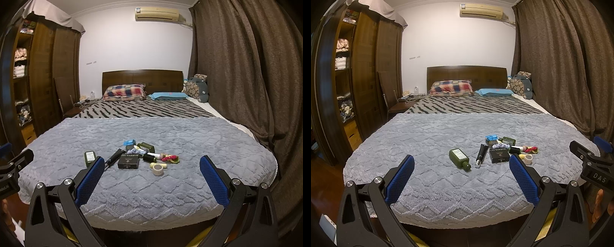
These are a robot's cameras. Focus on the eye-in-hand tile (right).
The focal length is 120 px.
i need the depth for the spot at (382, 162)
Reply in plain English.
The camera is 1.2 feet from the spot at (382, 162).
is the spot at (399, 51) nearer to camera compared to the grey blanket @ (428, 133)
No
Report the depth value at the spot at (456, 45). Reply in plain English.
Depth: 5.8 feet.
